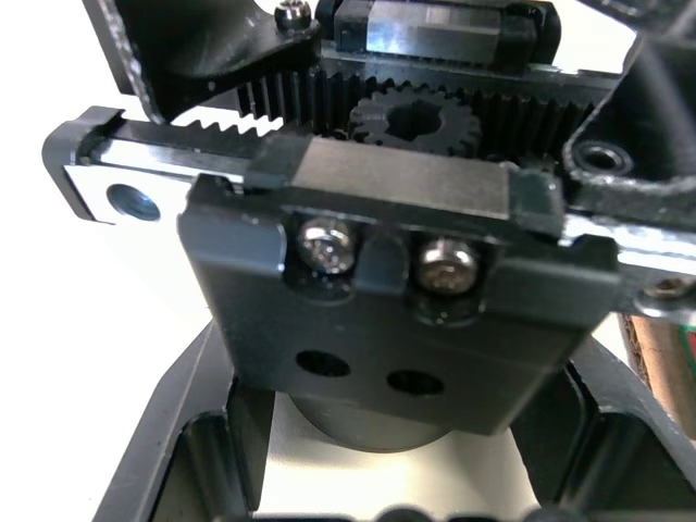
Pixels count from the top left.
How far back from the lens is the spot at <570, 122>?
Approximately 63 millimetres.
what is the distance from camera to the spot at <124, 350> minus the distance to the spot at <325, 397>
The spot at <124, 350> sits 39 millimetres further back.
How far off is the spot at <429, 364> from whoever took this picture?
The camera is 52 millimetres from the spot at <429, 364>.
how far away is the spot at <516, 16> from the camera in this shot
That's 64 millimetres.
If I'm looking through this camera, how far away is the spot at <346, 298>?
The depth is 48 millimetres.
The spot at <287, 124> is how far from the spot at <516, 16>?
About 38 millimetres, straight-line.
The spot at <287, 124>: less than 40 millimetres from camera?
Nope.
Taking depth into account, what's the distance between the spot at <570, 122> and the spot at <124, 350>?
103 millimetres
